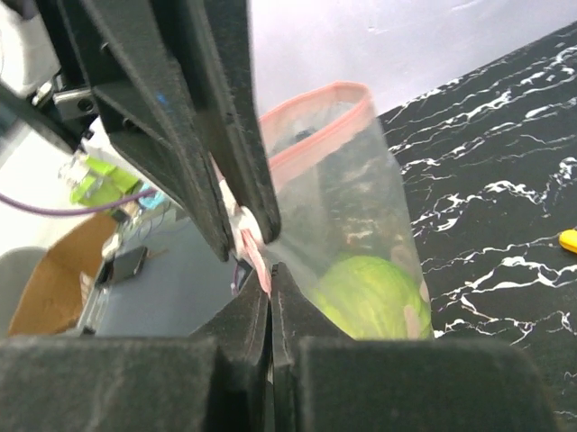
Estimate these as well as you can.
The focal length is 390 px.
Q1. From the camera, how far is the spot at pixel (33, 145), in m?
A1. Looks like 2.317 m.

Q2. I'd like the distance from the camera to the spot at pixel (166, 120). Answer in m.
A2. Approximately 0.110 m.

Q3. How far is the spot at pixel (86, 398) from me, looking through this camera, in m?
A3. Close to 0.030 m.

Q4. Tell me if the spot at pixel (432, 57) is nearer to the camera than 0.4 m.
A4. No

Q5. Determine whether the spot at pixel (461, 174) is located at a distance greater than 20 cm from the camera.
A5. Yes

